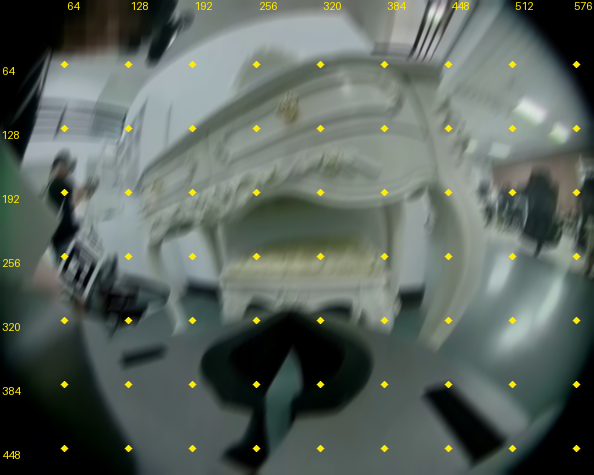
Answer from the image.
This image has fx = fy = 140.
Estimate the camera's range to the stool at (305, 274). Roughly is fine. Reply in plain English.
That's 255 millimeters.

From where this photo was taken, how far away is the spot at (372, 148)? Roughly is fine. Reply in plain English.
154 millimeters, roughly.

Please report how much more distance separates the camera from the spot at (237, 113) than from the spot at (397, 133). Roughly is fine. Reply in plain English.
72 millimeters.

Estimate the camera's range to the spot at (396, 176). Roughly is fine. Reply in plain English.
148 millimeters from the camera.

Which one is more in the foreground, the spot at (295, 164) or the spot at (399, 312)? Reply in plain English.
Closer: the spot at (295, 164)

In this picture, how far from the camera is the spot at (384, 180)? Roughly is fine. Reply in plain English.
About 152 millimeters.

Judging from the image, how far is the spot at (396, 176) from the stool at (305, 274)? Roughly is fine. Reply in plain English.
209 millimeters or so.

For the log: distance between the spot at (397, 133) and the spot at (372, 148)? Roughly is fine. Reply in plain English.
Around 47 millimeters, point to point.

